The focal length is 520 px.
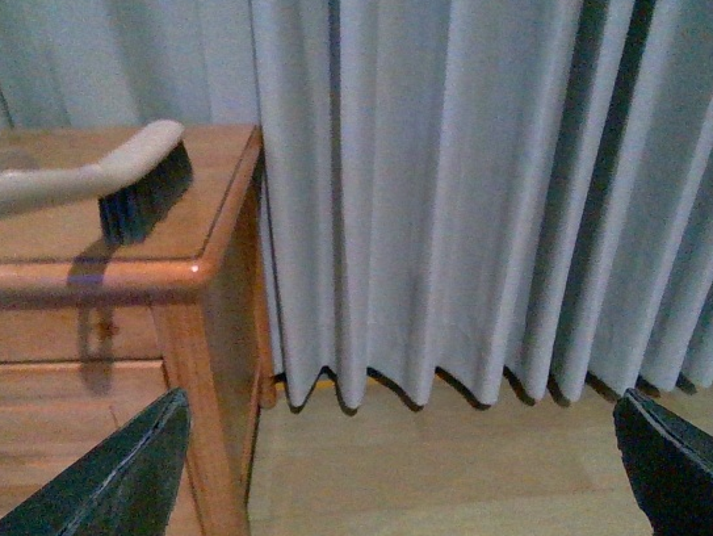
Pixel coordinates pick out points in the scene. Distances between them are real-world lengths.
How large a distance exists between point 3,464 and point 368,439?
24.15 inches

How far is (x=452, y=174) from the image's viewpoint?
735 mm

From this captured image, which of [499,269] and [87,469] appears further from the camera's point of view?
[499,269]

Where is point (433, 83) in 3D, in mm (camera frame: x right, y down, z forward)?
(105, -249, 717)

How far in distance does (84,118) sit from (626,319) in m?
0.900

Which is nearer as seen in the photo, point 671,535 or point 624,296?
point 671,535

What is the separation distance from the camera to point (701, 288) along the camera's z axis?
84.4 centimetres

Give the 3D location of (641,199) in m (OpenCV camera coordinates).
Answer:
(0.437, -0.105, 0.802)

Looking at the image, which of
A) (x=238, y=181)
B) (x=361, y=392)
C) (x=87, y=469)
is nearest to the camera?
(x=87, y=469)

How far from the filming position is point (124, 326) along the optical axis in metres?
0.413

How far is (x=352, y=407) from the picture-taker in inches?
38.26

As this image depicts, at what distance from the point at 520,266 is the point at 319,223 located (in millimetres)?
315

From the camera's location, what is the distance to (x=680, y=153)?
0.733 meters

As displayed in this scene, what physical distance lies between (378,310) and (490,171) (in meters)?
0.289

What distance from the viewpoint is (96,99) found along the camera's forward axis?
0.682m

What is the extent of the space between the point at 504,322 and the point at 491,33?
0.437 metres

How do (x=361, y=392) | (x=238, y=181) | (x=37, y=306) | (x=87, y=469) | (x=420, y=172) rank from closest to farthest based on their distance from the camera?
(x=87, y=469), (x=37, y=306), (x=238, y=181), (x=420, y=172), (x=361, y=392)

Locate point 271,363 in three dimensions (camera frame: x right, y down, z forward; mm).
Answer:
(-155, 173, 942)

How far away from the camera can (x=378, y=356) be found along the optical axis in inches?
37.01

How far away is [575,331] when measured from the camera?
903 mm

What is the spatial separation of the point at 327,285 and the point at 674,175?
54.1cm

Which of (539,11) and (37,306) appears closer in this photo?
(37,306)

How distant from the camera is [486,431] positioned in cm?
97.6
